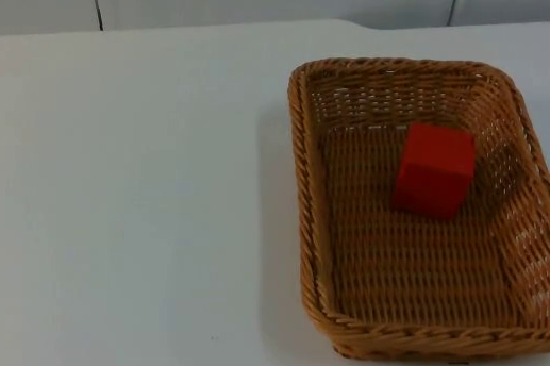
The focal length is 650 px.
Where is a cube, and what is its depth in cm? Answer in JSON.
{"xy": [437, 161], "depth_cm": 48.7}
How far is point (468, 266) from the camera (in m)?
0.491
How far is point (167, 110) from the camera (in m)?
0.638
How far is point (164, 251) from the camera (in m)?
0.519
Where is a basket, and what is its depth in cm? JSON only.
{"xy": [399, 284], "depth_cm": 48.0}
